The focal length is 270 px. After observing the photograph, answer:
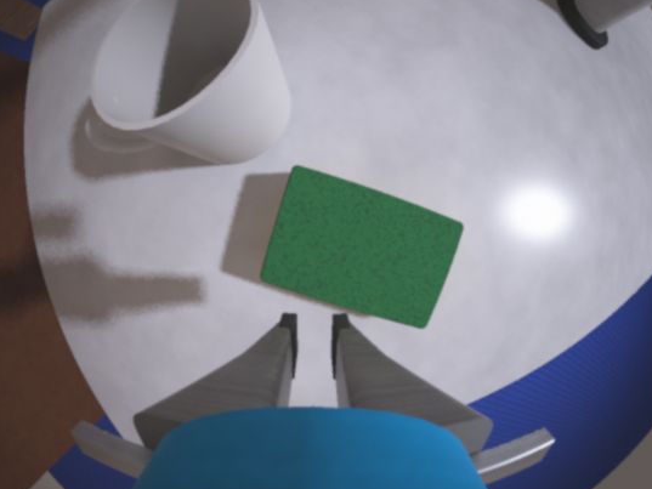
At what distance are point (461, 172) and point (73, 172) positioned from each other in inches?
14.14

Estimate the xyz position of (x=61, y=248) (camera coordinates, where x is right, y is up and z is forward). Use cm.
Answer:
(-28.4, -0.4, 19.3)

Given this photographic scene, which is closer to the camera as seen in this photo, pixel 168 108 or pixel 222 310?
pixel 168 108

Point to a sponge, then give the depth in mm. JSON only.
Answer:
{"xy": [359, 248], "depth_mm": 161}

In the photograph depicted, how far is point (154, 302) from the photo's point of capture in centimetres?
19.9

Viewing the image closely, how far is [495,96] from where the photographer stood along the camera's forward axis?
0.18 m

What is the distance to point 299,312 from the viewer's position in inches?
7.83

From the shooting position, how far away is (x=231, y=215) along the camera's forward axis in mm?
190

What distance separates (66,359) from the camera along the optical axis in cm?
28.3

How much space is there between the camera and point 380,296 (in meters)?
0.16

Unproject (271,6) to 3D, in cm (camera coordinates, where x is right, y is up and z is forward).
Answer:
(-4.2, 20.4, 16.6)

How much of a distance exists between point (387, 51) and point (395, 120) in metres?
0.06

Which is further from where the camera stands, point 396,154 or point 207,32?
point 396,154

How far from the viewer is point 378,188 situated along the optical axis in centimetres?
18.7

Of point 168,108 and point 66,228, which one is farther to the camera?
point 66,228

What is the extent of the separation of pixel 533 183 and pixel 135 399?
45.5 cm

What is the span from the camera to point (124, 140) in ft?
0.45

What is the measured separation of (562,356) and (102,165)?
167.7cm
